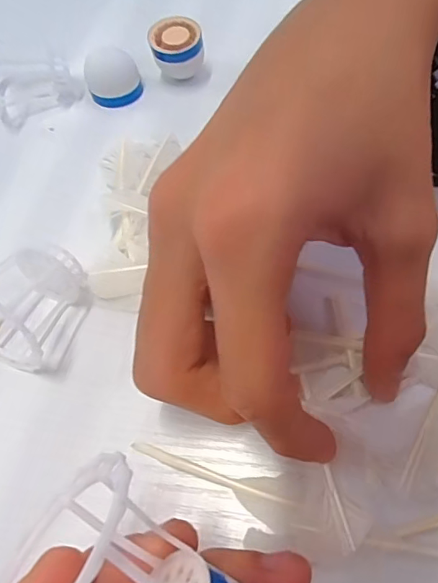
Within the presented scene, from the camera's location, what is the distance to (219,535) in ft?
0.509

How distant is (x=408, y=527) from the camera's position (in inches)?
5.71

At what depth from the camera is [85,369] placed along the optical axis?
185mm

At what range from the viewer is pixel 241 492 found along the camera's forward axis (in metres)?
0.155

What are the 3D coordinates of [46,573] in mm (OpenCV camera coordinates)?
(-34, 58, 108)

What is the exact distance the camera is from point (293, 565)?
11.6cm

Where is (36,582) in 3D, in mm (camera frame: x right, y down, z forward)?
(-36, 58, 106)

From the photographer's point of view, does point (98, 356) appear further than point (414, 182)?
Yes

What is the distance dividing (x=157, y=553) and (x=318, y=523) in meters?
0.057

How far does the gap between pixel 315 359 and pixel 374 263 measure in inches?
2.00

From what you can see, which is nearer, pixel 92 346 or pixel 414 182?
pixel 414 182

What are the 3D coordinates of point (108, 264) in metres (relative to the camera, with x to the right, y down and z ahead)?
(-0.041, -0.011, 0.192)

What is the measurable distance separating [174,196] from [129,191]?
0.090m

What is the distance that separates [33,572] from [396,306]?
0.359ft

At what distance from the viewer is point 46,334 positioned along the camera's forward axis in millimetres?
191

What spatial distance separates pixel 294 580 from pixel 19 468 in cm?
10.1

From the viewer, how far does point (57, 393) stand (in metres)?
0.182

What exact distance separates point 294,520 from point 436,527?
0.147 ft

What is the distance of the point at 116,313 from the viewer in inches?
7.59

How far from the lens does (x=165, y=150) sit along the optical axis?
220 mm
